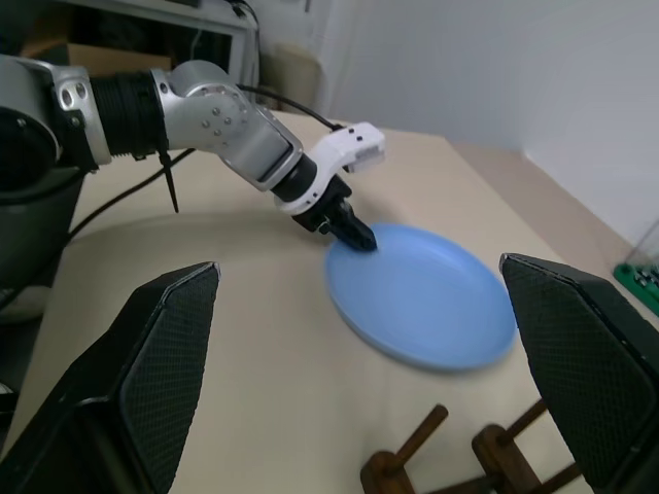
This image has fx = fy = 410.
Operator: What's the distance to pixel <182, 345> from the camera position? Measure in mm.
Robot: 77 mm
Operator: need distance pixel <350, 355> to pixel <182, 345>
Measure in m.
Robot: 0.271 m
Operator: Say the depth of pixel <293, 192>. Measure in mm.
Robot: 377 mm
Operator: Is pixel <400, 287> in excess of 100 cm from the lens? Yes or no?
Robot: no
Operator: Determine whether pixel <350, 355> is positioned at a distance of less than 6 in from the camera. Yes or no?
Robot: no
